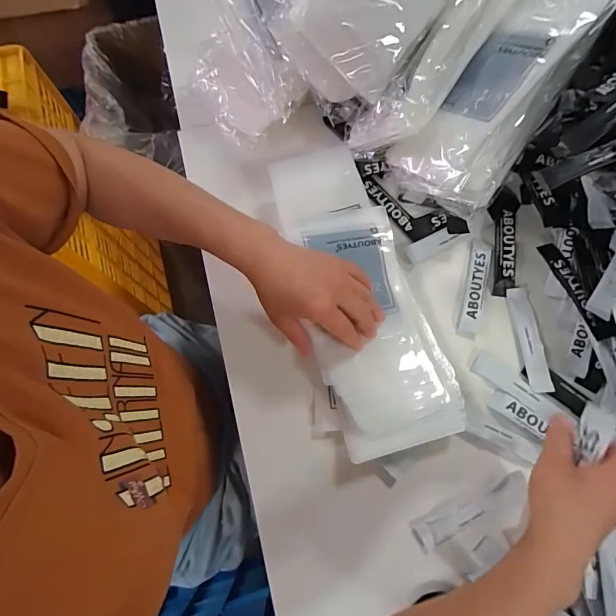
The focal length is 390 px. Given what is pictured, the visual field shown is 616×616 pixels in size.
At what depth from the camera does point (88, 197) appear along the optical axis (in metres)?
0.37

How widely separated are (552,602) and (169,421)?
0.36 m

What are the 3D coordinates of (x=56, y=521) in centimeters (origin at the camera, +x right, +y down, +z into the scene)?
(-13.1, 11.1, 20.6)

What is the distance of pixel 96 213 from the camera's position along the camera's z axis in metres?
0.38

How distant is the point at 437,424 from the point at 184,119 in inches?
19.17

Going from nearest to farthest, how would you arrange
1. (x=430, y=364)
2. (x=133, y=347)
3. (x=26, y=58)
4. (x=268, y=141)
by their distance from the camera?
(x=133, y=347), (x=430, y=364), (x=268, y=141), (x=26, y=58)

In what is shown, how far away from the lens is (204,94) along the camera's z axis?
51.1 centimetres

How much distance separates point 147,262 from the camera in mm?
1064

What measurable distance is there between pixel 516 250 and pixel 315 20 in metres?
0.33

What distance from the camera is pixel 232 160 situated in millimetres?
520

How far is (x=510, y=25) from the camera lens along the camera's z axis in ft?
1.36

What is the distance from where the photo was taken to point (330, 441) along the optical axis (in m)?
0.42

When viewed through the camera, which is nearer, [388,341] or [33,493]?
[33,493]

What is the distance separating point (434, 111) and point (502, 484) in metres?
0.39

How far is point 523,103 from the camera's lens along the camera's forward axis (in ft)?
1.27

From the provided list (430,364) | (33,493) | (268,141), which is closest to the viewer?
(33,493)

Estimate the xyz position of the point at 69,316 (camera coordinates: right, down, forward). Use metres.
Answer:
(-0.181, 0.007, 0.301)

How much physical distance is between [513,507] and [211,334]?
17.39 inches

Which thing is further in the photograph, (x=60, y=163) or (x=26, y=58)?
(x=26, y=58)

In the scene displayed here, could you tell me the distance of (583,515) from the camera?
30.1 cm

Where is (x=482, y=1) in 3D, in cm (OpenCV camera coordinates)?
(18.1, -31.9, 41.1)

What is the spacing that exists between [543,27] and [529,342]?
0.33m
